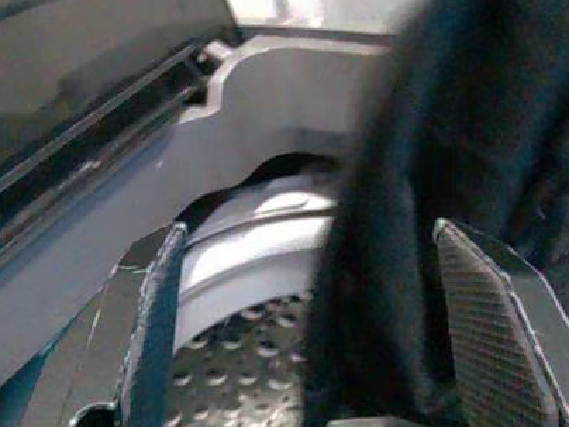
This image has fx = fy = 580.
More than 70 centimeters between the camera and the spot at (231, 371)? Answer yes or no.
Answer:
No
